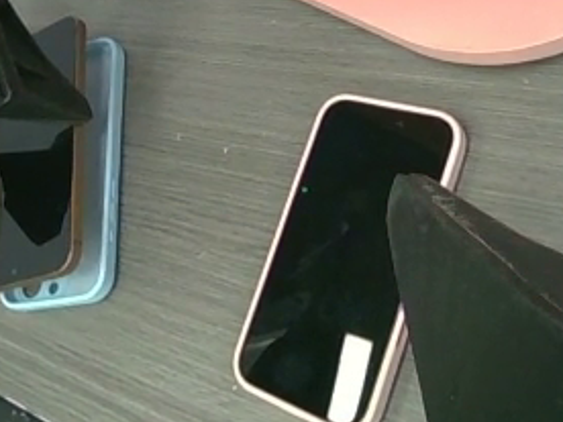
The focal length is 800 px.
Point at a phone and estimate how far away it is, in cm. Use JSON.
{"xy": [321, 345], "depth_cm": 35.9}
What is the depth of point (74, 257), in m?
0.436
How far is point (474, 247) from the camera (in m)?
0.104
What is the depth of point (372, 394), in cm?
34.0
